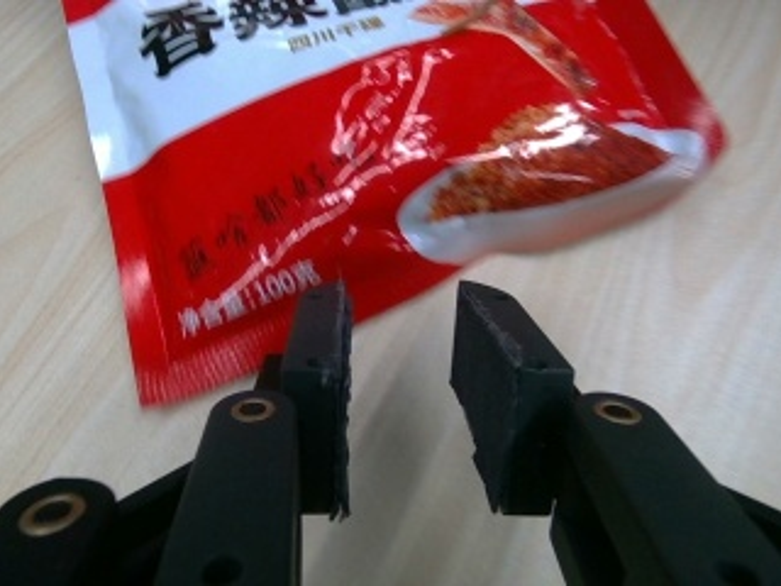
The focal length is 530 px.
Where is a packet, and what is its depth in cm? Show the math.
Pixel: (362, 140)
Edges: (109, 202), (696, 88)
Size in the image = √((696 - 109)² + (202 - 88)²) = 598 px
True size ≈ 16.5 cm
Distance = focal length · true size / size in the image = 530 · 16.5 / 598 = 14.6 cm
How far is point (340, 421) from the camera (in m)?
0.08
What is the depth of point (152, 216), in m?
0.15
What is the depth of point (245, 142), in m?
0.14
